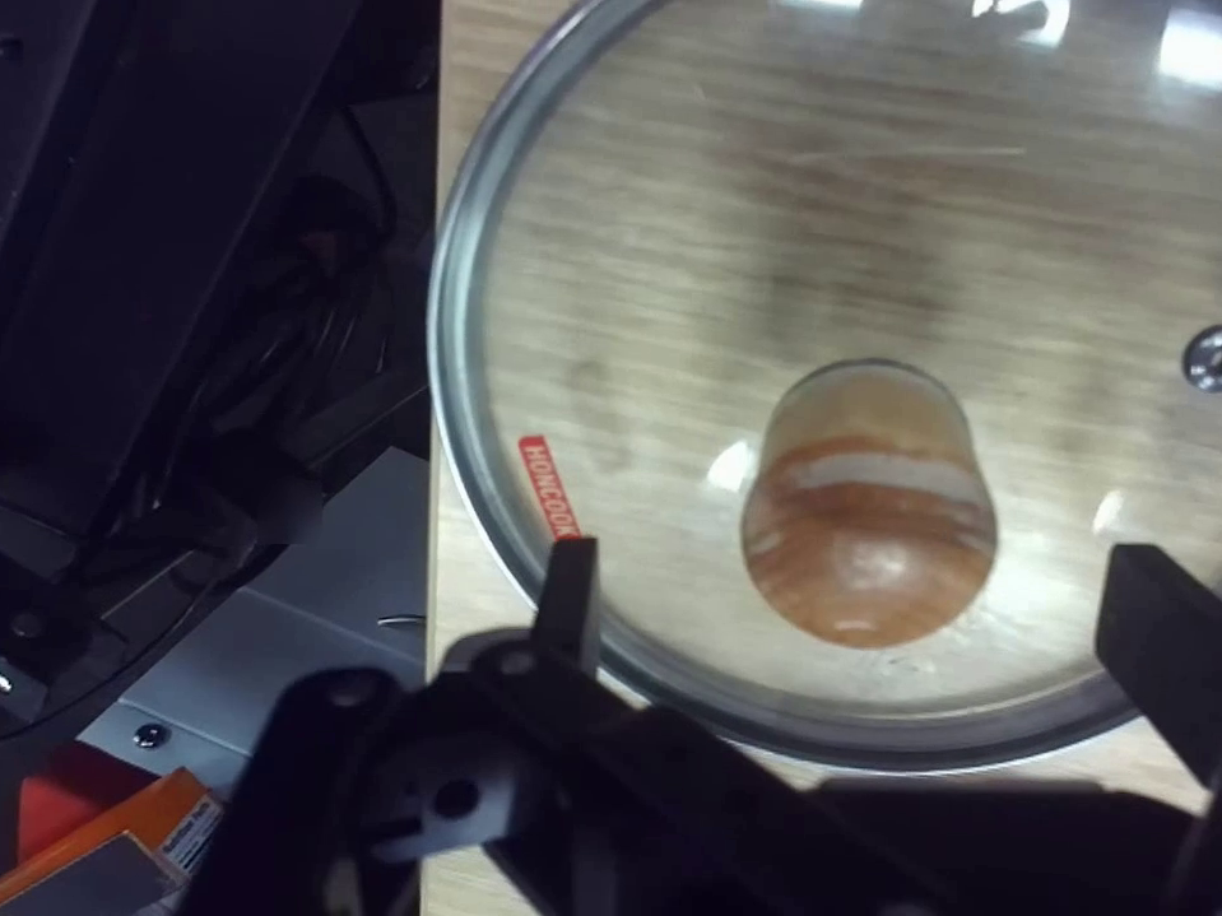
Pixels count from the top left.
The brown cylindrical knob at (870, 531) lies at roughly 12 cm from the camera.
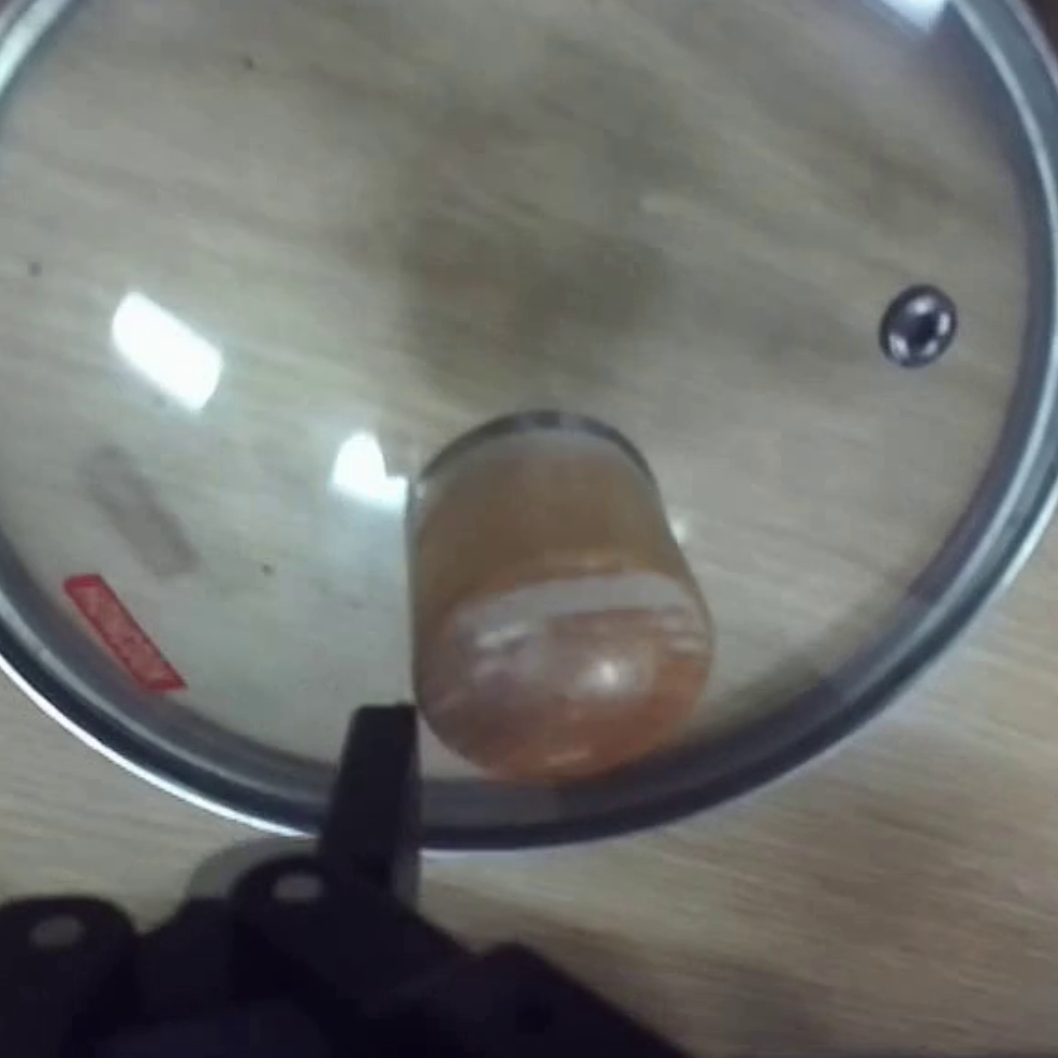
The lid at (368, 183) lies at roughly 19 cm from the camera.
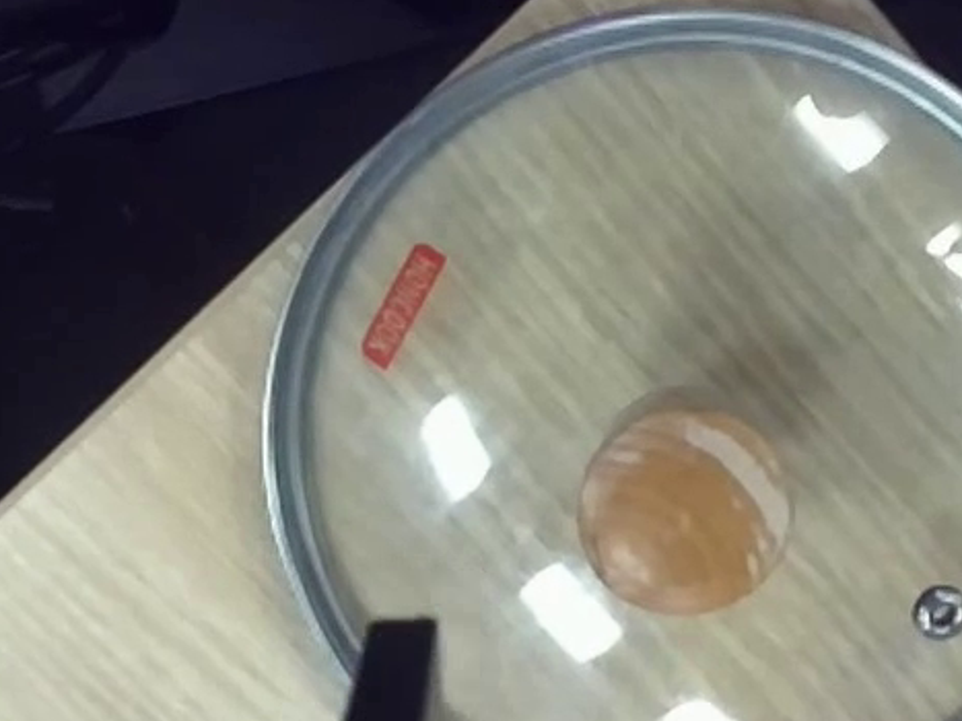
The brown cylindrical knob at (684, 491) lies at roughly 26 cm from the camera.
